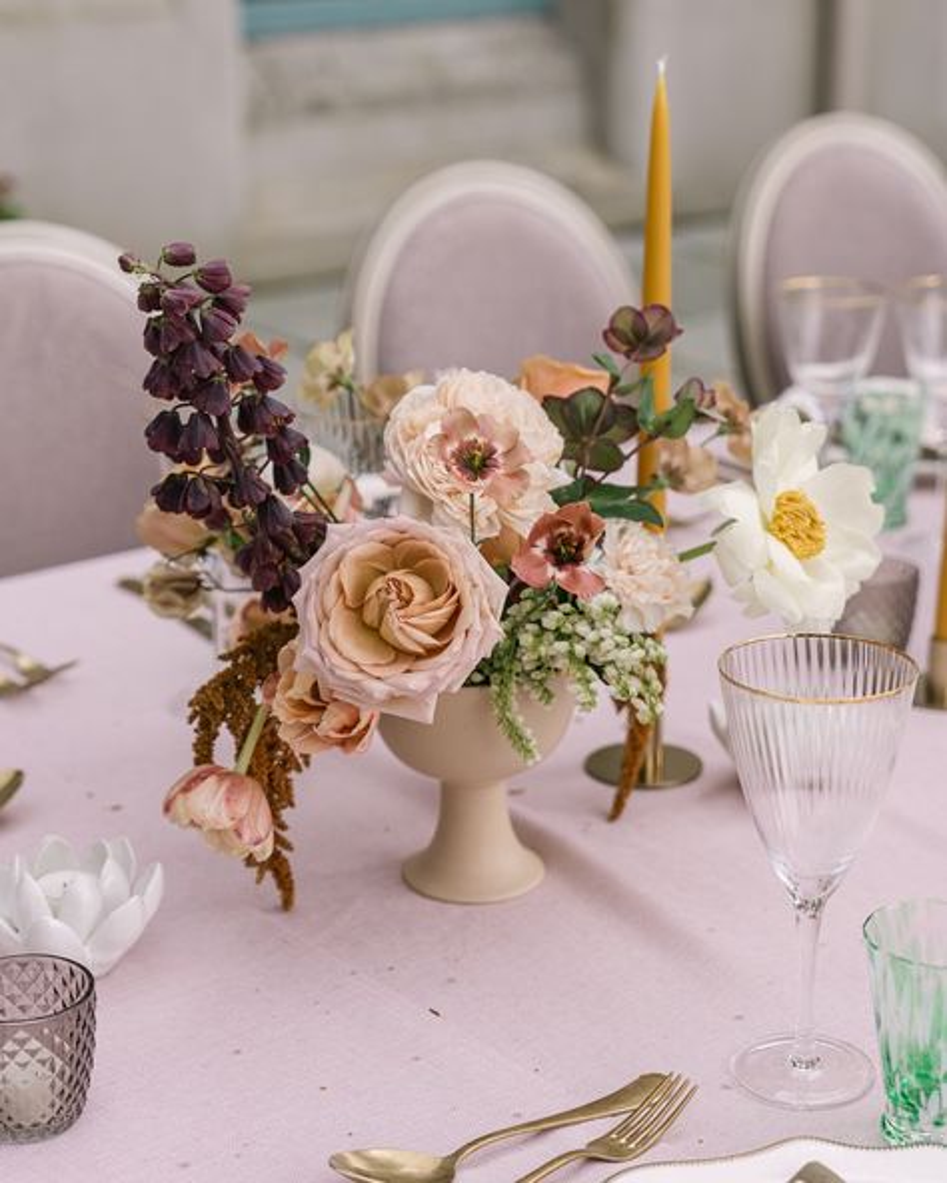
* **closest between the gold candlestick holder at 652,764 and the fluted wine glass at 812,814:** the fluted wine glass
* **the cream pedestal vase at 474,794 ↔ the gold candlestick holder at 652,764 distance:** 0.19 metres
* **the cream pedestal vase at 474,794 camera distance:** 1.87 metres
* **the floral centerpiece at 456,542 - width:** 0.39 metres
